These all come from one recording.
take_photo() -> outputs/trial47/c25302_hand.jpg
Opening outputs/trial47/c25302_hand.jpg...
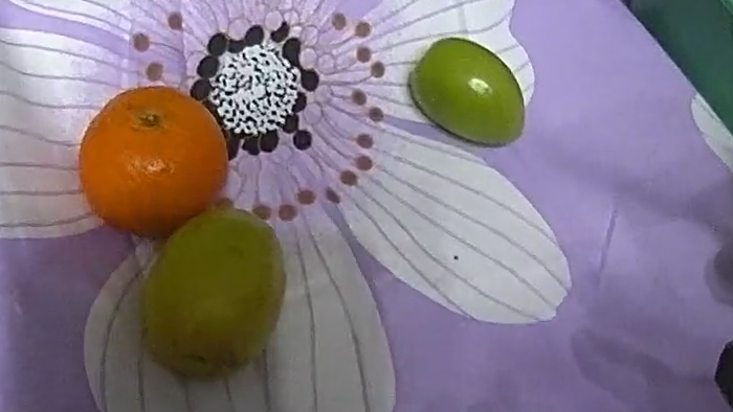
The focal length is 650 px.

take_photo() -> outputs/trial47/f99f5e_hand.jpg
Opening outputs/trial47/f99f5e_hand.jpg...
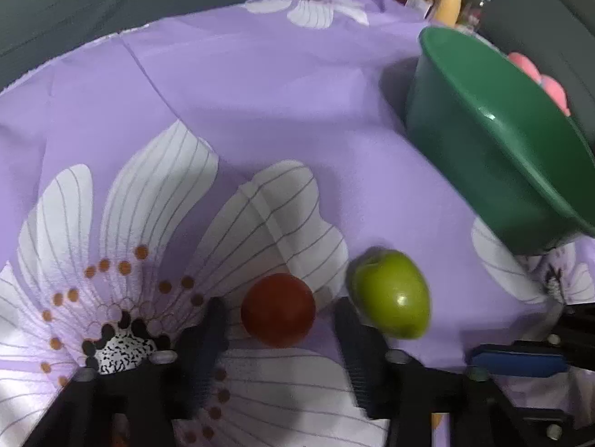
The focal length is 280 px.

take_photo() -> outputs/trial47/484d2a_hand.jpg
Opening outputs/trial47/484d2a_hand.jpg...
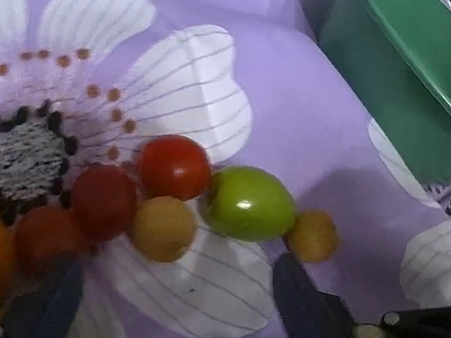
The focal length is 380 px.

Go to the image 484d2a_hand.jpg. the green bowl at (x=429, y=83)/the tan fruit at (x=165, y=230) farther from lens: green bowl
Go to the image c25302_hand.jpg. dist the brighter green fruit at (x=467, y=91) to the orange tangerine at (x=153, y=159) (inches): 4.5
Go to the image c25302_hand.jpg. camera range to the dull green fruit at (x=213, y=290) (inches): 5.7
